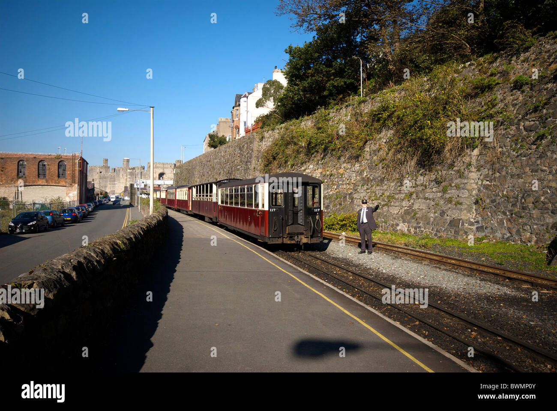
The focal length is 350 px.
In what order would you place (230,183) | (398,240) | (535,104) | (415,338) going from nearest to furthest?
(415,338), (535,104), (398,240), (230,183)

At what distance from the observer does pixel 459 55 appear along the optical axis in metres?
19.2

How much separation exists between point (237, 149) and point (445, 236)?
33.0m

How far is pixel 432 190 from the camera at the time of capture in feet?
55.6

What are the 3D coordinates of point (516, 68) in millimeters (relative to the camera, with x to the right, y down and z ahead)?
(9803, -5666, 14344)

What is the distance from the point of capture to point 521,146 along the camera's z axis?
44.2ft

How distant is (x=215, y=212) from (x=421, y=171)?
46.3ft

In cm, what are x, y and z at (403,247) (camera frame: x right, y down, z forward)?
(500, 169, 1392)

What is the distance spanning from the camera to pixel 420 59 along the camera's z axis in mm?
21703

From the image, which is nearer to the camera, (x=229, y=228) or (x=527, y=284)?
(x=527, y=284)

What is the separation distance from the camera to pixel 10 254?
47.1ft

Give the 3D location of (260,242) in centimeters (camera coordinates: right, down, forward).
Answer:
(-95, 194, 1819)

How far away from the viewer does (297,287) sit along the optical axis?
9109 millimetres

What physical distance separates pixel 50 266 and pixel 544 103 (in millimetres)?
16025

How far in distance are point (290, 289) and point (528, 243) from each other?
31.6 feet

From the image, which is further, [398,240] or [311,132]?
[311,132]

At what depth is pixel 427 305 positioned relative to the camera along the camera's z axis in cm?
764

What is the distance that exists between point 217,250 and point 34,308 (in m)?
11.3

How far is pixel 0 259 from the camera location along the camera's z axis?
43.4 feet

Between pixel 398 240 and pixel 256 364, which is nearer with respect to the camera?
pixel 256 364

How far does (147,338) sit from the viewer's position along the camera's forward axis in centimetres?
562

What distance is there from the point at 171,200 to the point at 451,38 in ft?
131

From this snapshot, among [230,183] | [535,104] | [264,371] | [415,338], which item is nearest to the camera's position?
[264,371]
